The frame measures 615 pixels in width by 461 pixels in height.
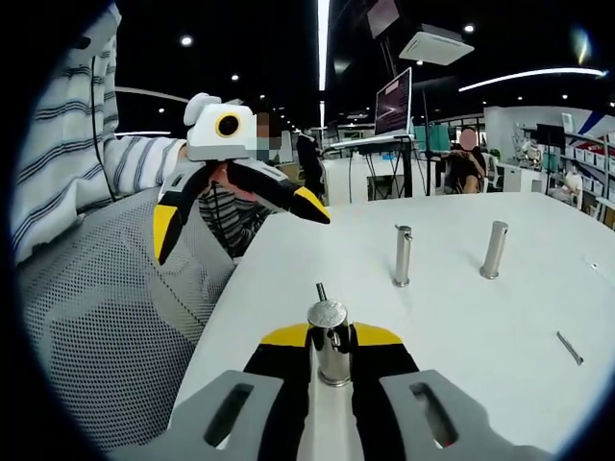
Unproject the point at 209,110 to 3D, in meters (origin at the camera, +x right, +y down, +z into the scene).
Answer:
(-0.110, -0.124, 0.153)

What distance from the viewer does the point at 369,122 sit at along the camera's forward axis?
4859mm

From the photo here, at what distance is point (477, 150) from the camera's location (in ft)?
5.827

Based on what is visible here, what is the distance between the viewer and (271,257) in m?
0.294

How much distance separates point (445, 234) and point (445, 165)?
7.036 feet

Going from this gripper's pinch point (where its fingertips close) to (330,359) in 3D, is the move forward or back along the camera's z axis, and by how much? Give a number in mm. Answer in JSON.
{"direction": "back", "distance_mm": 26}

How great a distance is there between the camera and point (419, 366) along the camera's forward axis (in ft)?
0.357

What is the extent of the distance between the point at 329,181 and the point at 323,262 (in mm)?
1844

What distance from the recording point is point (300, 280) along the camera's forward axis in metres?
0.233

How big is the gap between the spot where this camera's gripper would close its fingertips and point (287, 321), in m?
0.060

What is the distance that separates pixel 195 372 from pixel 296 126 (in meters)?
5.475

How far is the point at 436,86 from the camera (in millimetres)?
1220

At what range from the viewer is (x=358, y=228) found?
1.185 feet

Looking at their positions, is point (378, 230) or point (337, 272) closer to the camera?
point (337, 272)

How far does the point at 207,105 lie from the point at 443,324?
1.045 ft

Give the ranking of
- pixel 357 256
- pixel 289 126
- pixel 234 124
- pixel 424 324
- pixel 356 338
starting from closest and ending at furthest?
pixel 356 338 → pixel 424 324 → pixel 234 124 → pixel 357 256 → pixel 289 126

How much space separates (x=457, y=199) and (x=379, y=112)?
0.523 m

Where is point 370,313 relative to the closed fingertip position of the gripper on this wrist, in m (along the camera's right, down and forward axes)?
(0.040, 0.008, 0.044)

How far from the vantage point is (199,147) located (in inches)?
6.54

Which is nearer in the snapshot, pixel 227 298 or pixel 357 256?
pixel 227 298

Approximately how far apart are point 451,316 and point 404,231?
0.296ft

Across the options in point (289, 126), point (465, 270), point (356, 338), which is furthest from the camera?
point (289, 126)

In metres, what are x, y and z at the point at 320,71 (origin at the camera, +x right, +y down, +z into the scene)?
(-0.003, -2.993, 2.828)

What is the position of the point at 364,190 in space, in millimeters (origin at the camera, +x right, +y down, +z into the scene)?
(420, -431, 1885)

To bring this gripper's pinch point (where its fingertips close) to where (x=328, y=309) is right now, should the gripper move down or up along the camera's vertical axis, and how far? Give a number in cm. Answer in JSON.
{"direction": "up", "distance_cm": 2.6}

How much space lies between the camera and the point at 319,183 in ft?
11.525

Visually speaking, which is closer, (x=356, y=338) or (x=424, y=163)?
(x=356, y=338)
